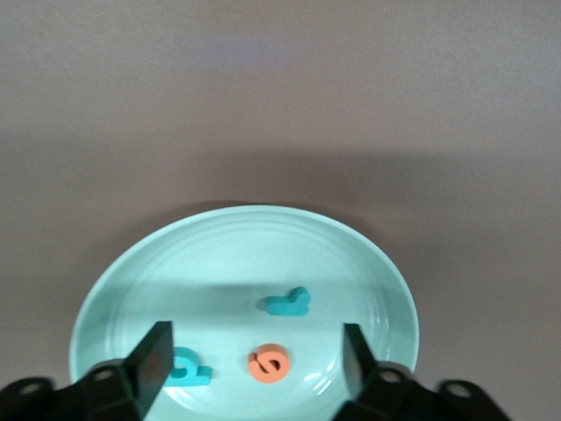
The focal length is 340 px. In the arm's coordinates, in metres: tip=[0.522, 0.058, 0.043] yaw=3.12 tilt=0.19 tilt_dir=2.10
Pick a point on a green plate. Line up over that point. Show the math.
Green plate: at (376, 280)
Going straight down, the gripper lands at: (256, 292)
Offset right in the image ≈ 0.071 m
Offset up in the image ≈ 0.008 m
Image right, in the arm's axes = (cos(yaw), sin(yaw)) = (cos(3.12), sin(3.12)) = (-1.000, 0.022)
Image up, in the arm's axes = (-sin(yaw), cos(yaw)) = (-0.022, -1.000)
Move = offset right * image right + offset up * image up = 0.071 * (-1.000, 0.022) + 0.008 * (-0.022, -1.000) = (-0.071, -0.006) m
New position = tip + move = (0.522, 0.058) + (-0.071, -0.006) = (0.451, 0.052) m
Distance to move = sqrt((-0.071)^2 + (-0.006)^2) = 0.071 m
Lined up already (within 0.02 m)? 0.071 >= 0.02, so no
